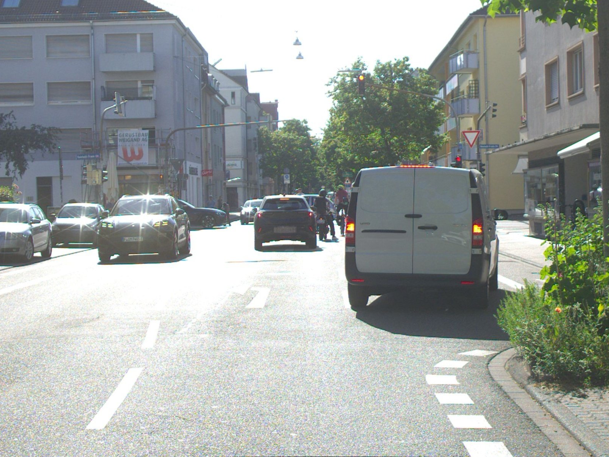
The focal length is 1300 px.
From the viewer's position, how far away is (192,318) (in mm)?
16678

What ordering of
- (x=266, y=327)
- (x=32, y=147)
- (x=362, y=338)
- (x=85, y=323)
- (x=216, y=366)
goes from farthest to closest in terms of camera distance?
(x=32, y=147)
(x=85, y=323)
(x=266, y=327)
(x=362, y=338)
(x=216, y=366)

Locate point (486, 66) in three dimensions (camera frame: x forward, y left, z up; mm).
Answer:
(78853, -11012, 9769)

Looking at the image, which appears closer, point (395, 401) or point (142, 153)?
point (395, 401)

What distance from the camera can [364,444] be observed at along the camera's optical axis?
8118mm

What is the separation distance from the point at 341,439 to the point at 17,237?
2515cm

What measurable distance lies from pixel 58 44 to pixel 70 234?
38537 mm

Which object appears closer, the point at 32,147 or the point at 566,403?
the point at 566,403

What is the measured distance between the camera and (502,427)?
8.81 metres

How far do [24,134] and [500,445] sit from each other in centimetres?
6478

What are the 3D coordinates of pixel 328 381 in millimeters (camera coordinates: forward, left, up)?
(11001, -202, -1281)

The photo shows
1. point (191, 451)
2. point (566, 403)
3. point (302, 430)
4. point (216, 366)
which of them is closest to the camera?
point (191, 451)

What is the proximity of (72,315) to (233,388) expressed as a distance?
7.68 m

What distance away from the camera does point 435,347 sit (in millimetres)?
13440

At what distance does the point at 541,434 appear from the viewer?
8629 mm

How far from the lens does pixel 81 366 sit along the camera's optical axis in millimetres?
11942

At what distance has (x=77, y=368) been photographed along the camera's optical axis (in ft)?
39.1

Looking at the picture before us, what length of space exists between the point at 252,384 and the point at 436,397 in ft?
5.22

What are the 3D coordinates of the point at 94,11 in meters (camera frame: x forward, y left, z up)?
(79.81, 12.80, 13.16)

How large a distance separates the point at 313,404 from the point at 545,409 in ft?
5.70

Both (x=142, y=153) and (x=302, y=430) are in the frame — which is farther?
(x=142, y=153)

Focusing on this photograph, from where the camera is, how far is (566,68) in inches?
1615

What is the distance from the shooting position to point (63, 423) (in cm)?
892
